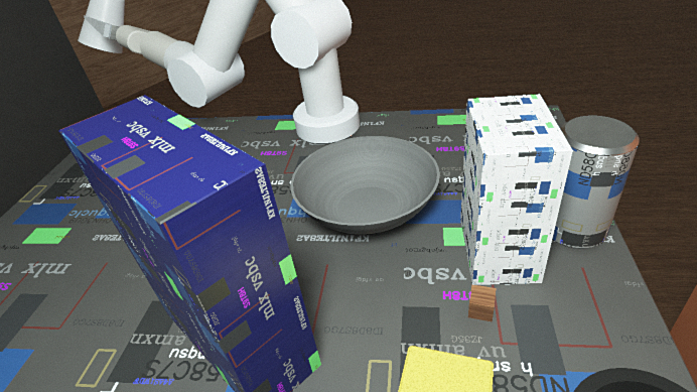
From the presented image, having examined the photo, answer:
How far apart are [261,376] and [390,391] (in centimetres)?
10.5

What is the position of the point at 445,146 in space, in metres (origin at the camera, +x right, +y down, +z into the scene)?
(0.138, -0.070, 0.629)

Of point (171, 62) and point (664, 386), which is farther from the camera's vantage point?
point (171, 62)

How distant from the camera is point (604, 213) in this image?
0.420 m

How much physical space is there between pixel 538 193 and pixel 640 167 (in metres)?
1.899

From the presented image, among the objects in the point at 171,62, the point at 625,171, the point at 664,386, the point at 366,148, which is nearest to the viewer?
the point at 664,386

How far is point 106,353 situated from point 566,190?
0.458m

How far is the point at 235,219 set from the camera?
0.258 meters

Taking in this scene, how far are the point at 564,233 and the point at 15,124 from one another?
0.721 meters

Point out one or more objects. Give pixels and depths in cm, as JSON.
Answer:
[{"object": "can", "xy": [593, 178], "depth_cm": 39.6}, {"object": "box", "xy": [511, 187], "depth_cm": 35.8}, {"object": "bowl", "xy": [365, 183], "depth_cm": 57.5}, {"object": "cup", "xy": [107, 13], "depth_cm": 82.5}]

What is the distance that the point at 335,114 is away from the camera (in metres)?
0.665

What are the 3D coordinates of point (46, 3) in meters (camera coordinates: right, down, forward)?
(-0.454, -0.290, 0.696)

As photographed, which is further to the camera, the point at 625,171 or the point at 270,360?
the point at 625,171

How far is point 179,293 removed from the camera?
1.006ft

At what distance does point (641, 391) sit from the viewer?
0.300 m

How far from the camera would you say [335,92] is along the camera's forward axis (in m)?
0.648

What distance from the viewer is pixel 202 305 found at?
26.6 centimetres

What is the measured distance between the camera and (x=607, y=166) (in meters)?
0.386
